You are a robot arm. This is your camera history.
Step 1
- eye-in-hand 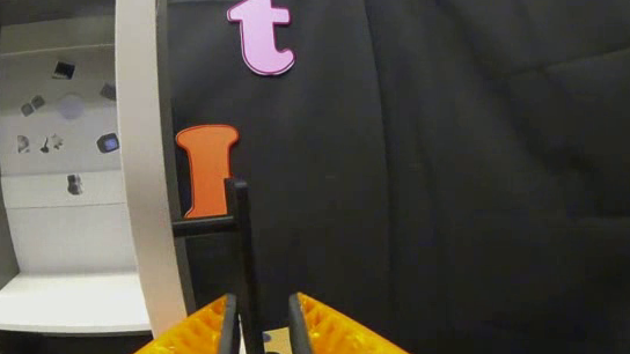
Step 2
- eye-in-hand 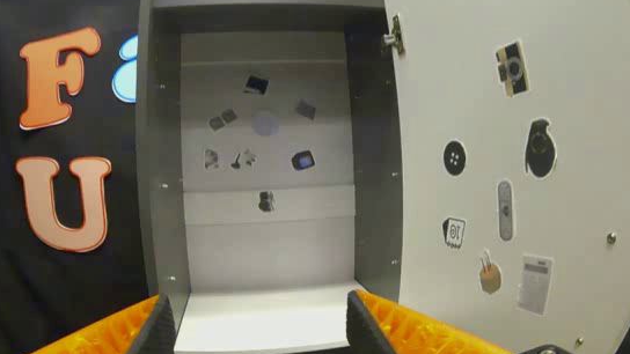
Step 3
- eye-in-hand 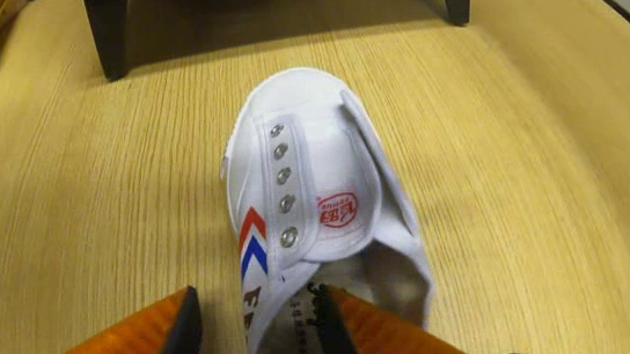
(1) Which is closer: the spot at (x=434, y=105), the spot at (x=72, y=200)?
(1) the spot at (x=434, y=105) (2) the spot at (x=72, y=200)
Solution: (2) the spot at (x=72, y=200)
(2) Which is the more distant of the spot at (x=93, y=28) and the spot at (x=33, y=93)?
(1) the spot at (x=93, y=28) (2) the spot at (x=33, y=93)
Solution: (2) the spot at (x=33, y=93)
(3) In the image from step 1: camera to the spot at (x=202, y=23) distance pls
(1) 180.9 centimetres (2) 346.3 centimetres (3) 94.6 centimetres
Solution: (3) 94.6 centimetres
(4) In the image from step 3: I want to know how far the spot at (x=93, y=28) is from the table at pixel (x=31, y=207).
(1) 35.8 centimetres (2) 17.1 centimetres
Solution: (2) 17.1 centimetres
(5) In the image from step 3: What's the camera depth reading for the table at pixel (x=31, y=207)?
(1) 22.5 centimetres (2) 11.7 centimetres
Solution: (1) 22.5 centimetres
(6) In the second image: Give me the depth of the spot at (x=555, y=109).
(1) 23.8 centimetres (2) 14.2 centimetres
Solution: (1) 23.8 centimetres
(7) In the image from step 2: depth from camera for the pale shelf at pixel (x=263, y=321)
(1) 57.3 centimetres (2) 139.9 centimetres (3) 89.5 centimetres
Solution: (1) 57.3 centimetres
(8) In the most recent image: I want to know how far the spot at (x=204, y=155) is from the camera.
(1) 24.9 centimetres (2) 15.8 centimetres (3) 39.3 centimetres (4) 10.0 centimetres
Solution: (1) 24.9 centimetres
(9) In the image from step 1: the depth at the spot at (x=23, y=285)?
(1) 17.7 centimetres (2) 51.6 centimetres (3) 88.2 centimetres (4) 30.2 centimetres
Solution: (2) 51.6 centimetres
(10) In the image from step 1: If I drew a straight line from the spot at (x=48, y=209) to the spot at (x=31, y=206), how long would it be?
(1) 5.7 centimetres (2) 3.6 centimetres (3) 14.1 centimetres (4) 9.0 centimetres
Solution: (2) 3.6 centimetres
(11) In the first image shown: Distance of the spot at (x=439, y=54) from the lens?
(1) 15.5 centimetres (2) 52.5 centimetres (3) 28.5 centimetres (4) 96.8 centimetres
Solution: (4) 96.8 centimetres
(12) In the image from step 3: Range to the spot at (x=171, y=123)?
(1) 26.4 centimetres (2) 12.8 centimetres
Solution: (1) 26.4 centimetres
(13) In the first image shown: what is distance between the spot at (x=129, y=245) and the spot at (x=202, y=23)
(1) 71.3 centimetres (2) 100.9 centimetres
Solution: (1) 71.3 centimetres
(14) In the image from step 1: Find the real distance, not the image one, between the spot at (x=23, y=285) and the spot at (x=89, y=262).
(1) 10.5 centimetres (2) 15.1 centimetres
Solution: (2) 15.1 centimetres
